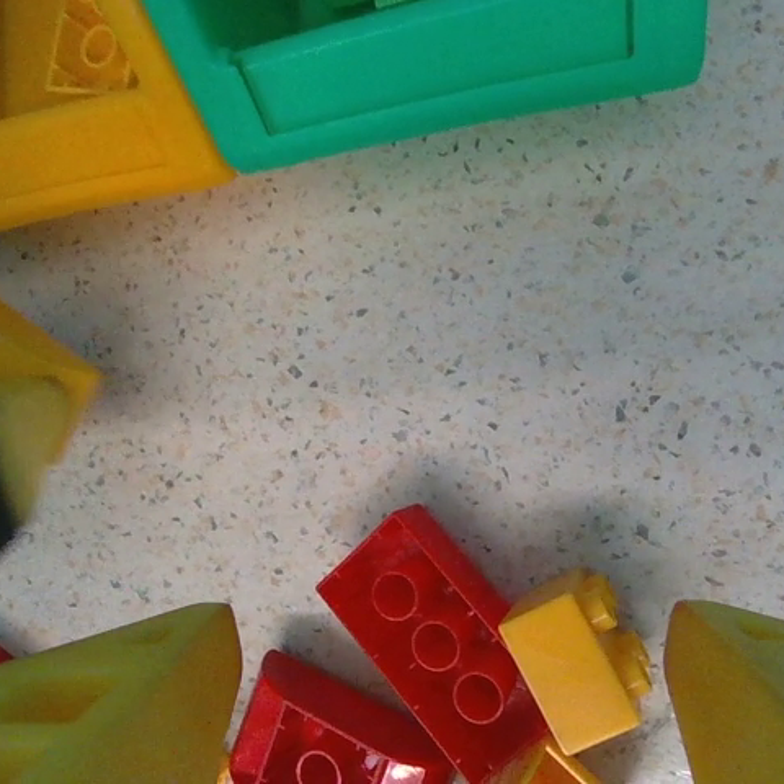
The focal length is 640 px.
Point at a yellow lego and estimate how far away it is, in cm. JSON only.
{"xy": [582, 665], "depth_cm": 14.1}
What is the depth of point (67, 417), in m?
0.181
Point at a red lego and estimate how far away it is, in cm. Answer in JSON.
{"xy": [415, 603], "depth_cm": 16.2}
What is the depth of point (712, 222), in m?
0.166
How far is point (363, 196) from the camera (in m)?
0.195
